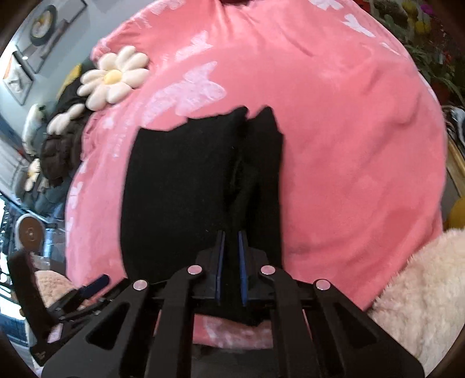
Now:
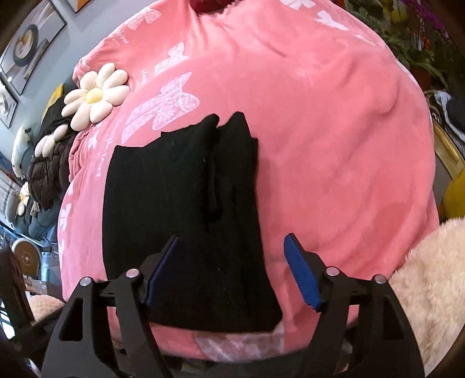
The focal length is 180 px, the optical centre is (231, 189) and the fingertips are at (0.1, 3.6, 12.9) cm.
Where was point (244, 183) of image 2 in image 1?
[269, 177]
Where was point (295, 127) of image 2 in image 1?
[318, 128]
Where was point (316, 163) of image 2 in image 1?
[336, 165]
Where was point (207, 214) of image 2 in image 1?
[234, 203]
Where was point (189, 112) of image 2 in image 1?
[216, 102]
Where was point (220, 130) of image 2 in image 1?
[249, 122]
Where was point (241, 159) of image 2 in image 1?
[268, 153]
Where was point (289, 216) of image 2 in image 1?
[308, 213]
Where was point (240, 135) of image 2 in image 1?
[268, 129]
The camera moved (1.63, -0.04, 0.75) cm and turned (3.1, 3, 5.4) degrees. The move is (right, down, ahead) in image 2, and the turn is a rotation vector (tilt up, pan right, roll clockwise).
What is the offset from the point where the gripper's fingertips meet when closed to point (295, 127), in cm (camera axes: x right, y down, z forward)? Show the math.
Same point in image 1: (318, 128)
Lens distortion: too large to triangulate
Depth ≈ 22.1 cm
Right of the camera ≈ 8.6 cm
Down from the camera ≈ -8.3 cm
Offset = (right, down, depth) - fingertips = (8.6, -8.3, 22.1) - (0.1, 3.6, 12.9) = (8.5, -11.9, 9.2) cm
Between the fingers? no
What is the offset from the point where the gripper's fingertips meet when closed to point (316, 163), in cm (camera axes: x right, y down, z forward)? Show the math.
Same point in image 1: (336, 165)
Lens distortion: too large to triangulate
Depth ≈ 18.9 cm
Right of the camera ≈ 9.7 cm
Down from the camera ≈ -2.9 cm
Offset = (right, down, depth) - fingertips = (9.7, -2.9, 18.9) - (0.1, 3.6, 12.9) = (9.6, -6.5, 6.0) cm
Between the fingers? no
